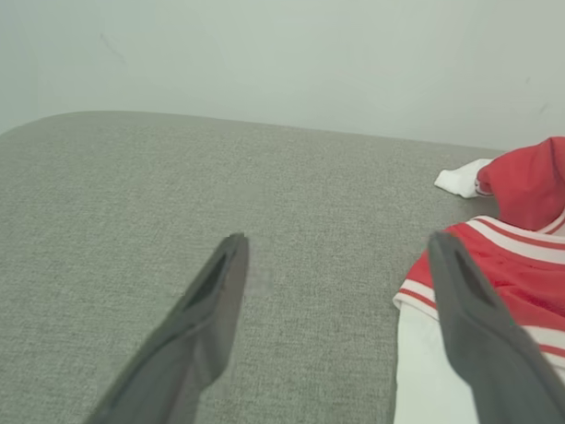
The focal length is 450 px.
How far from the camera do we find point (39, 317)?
0.234 m

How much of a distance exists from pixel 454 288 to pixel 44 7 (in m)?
0.696

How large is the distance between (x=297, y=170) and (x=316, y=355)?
0.188 meters

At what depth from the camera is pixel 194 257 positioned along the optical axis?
27.1 centimetres

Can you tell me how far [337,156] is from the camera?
1.304 feet

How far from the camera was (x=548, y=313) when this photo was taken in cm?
20.3

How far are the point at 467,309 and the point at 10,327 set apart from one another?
0.229 meters

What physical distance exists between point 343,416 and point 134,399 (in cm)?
14.2

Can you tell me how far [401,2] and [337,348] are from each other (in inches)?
19.28

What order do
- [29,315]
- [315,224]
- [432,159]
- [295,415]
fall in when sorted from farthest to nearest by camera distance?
[432,159]
[315,224]
[29,315]
[295,415]

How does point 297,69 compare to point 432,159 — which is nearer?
point 432,159

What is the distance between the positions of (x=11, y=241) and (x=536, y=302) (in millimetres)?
306

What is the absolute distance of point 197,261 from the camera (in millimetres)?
268

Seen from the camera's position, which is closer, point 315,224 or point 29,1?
point 315,224

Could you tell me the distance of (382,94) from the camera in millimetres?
611

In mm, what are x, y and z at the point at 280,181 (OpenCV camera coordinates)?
(0, -24, 351)

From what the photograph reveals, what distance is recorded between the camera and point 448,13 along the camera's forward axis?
1.809ft

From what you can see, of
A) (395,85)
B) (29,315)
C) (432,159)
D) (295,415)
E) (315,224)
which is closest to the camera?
(295,415)

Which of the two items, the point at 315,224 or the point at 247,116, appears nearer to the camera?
the point at 315,224

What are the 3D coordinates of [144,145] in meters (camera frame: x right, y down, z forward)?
(-0.120, -0.059, 0.412)

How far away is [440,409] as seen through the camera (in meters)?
0.179

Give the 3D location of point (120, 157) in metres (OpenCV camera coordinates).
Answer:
(-0.133, -0.045, 0.390)

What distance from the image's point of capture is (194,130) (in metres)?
0.449
